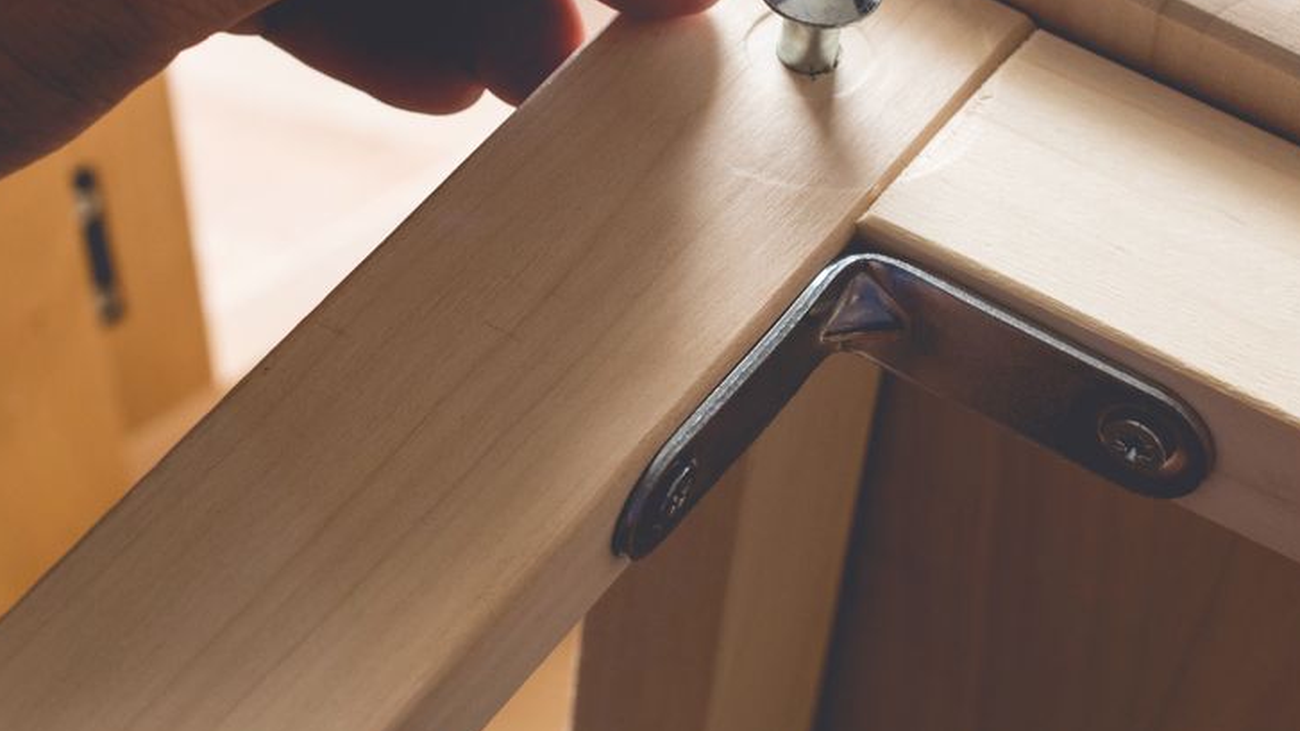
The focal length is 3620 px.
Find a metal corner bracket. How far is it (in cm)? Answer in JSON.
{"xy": [948, 369], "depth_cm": 42.1}
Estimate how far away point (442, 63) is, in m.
0.534
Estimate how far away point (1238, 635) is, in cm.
47.6
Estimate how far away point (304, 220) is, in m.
0.805
